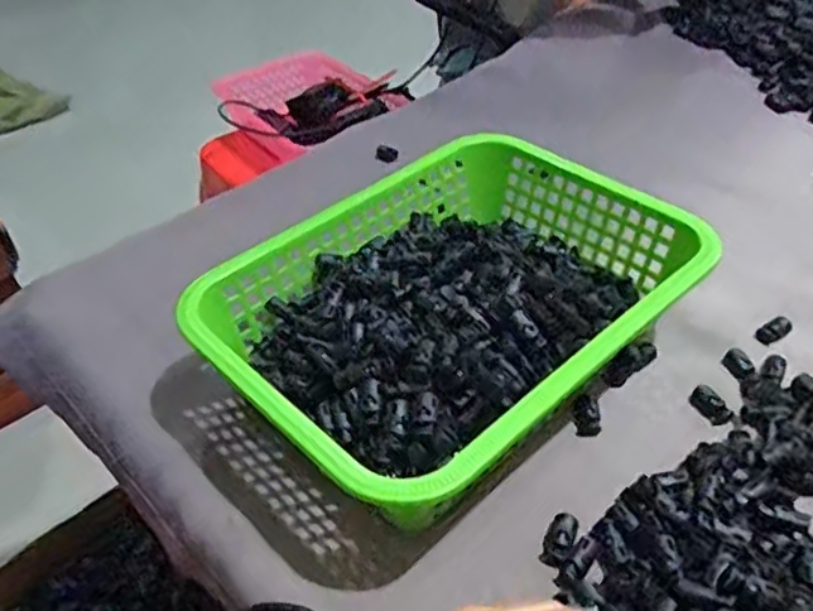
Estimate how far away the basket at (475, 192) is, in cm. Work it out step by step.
Edge pixels: (331, 482), (650, 194)
Real size: about 28.3 cm
Size in pixels = sqrt((650 - 331)^2 + (482 - 194)^2) = 430 px
Focal length: about 750 px
Depth = focal length * real size / size in pixels = 750 * 28.3 / 430 = 49.4 cm
